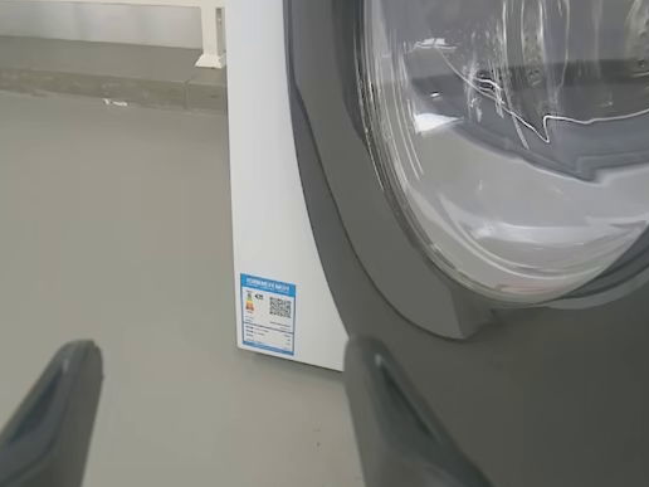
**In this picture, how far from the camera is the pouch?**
I don't see the pouch anywhere in the frame.

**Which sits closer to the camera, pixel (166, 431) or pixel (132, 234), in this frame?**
Pixel (166, 431)

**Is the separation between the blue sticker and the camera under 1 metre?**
Yes

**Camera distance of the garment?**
I can't see the garment here.

